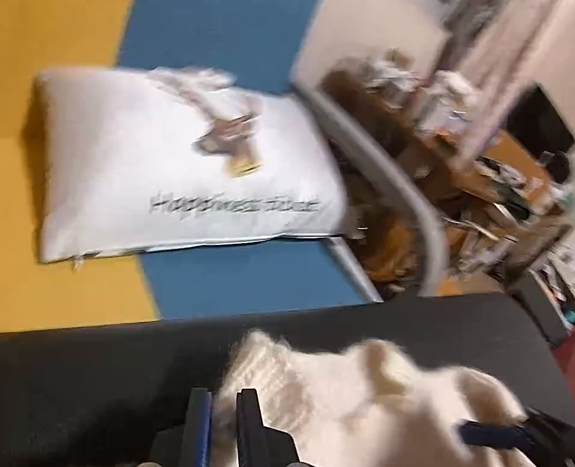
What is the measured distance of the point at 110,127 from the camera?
1.341ft

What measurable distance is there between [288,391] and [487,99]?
1569 mm

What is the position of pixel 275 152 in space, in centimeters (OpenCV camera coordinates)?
(-1.5, -12.2, 55.1)

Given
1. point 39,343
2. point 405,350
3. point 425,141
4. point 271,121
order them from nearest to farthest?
point 39,343 < point 405,350 < point 271,121 < point 425,141

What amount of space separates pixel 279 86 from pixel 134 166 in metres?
0.422

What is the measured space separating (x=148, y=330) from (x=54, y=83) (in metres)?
0.425

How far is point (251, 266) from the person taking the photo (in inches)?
20.84

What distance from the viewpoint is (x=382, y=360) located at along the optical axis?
0.674ft

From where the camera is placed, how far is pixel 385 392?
19.2 centimetres

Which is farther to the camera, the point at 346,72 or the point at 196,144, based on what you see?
the point at 346,72

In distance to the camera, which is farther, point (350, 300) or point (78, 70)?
point (350, 300)

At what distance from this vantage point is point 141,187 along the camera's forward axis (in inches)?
16.09

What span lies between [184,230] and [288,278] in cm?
18.1

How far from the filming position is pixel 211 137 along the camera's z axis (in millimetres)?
481

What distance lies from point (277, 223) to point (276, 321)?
0.324 metres

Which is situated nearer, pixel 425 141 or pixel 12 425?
pixel 12 425

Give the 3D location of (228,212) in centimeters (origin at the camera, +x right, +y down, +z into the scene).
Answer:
(-7.7, -2.8, 48.7)

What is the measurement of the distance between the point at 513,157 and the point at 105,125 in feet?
6.539

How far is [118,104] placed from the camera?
0.428 meters

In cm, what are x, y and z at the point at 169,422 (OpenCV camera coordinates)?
(-5.4, 8.8, 15.2)

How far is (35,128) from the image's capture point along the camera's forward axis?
18.82 inches

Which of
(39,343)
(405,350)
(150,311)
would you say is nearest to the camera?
(39,343)

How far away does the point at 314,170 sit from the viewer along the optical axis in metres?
0.604
